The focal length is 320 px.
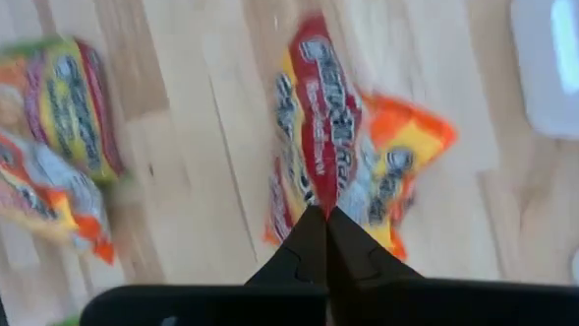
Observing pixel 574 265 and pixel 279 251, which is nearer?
pixel 279 251

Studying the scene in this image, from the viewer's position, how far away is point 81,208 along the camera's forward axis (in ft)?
0.788

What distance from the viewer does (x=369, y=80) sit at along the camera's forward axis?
10.47 inches

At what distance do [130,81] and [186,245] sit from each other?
160 millimetres

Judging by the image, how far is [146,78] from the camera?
287 mm

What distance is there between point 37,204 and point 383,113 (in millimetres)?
255

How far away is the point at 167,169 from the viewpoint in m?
0.290

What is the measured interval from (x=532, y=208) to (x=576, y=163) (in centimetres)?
4.8

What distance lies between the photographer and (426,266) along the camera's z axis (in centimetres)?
27.0

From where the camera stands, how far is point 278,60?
27.3 cm

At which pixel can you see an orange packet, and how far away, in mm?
[407,149], 229 mm

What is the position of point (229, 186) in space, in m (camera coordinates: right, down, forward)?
(-0.054, 0.021, 0.285)

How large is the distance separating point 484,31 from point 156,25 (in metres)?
0.277

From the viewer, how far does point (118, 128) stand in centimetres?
29.3

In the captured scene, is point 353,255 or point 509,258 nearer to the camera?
point 353,255

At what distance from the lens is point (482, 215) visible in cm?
26.2

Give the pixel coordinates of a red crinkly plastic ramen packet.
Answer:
[319, 135]

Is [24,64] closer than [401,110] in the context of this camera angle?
No

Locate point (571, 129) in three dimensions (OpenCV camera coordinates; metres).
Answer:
(0.197, -0.023, 0.220)
